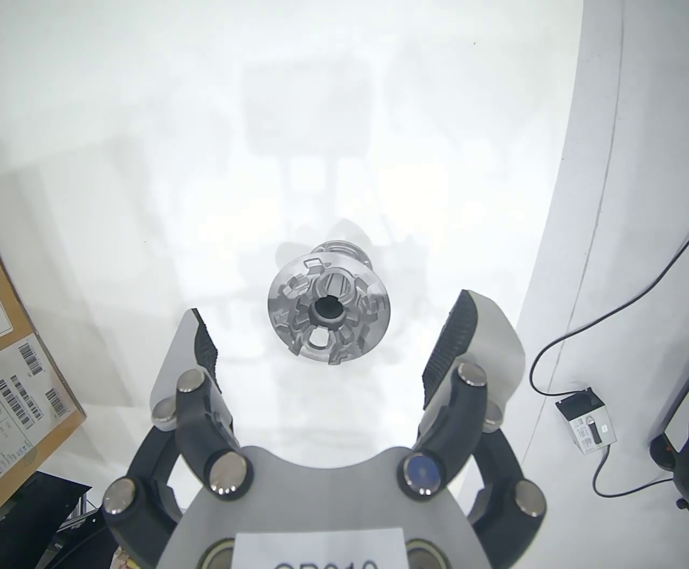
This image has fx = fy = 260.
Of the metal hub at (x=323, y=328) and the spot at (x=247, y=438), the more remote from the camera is the spot at (x=247, y=438).
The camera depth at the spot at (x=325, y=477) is 5.8 cm.
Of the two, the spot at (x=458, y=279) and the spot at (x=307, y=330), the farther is the spot at (x=458, y=279).
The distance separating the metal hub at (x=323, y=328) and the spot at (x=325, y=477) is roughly 6.8 cm.
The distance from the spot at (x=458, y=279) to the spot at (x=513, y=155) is 7.5 cm.
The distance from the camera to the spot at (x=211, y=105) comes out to 13.8 cm.
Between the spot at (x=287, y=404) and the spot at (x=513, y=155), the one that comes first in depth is the spot at (x=513, y=155).
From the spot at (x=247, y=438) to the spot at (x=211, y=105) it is 28.0 cm.
